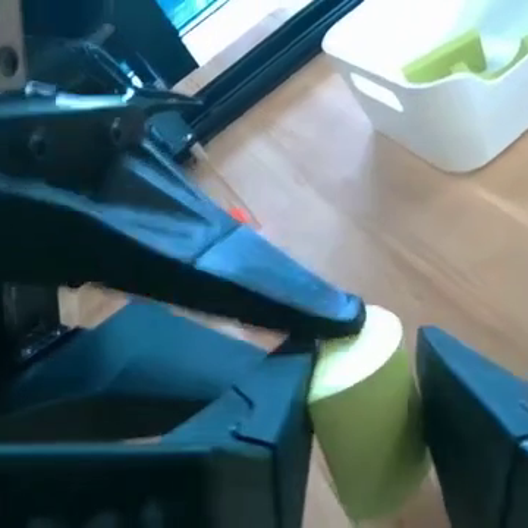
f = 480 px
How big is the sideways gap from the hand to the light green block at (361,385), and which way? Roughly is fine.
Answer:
3 millimetres to the left
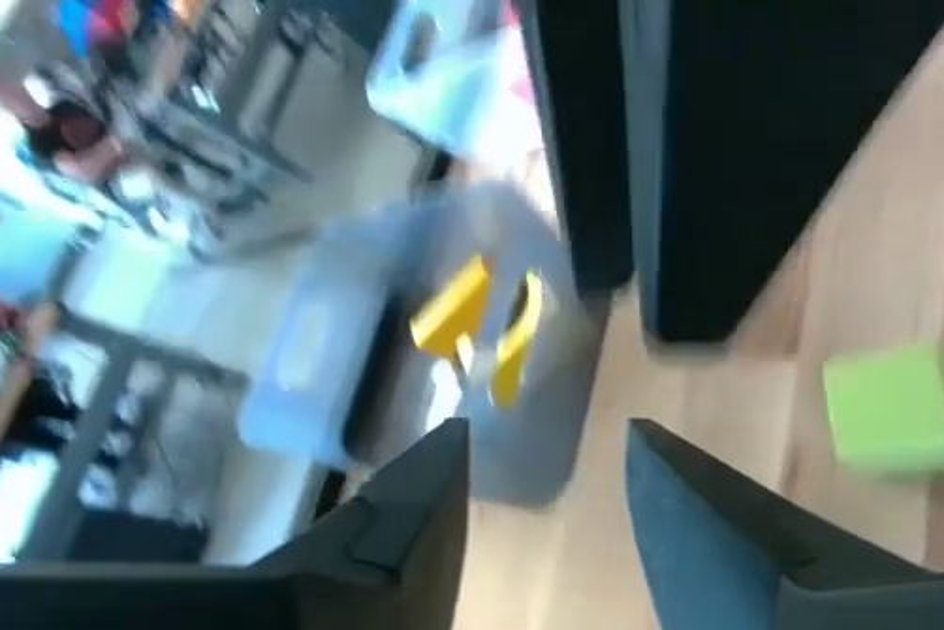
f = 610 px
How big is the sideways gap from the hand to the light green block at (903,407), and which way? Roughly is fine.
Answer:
103 millimetres to the right
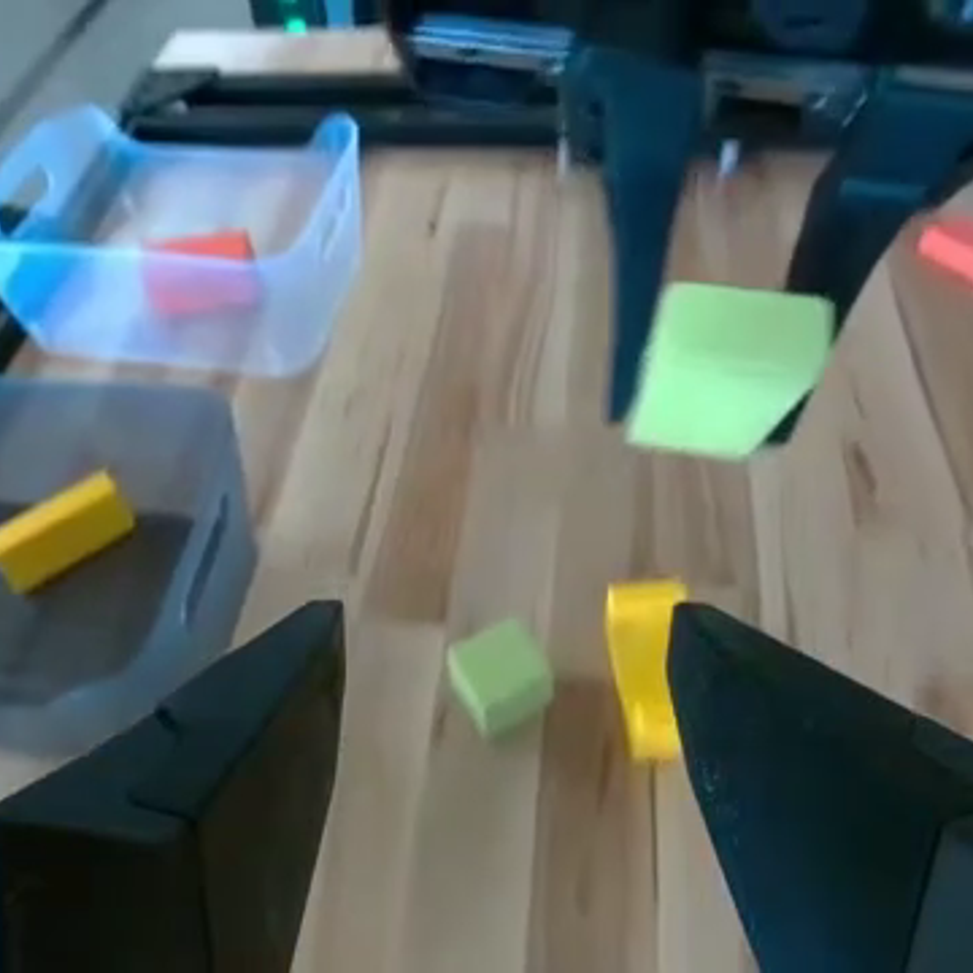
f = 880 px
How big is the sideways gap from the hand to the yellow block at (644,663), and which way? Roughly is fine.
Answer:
70 millimetres to the right
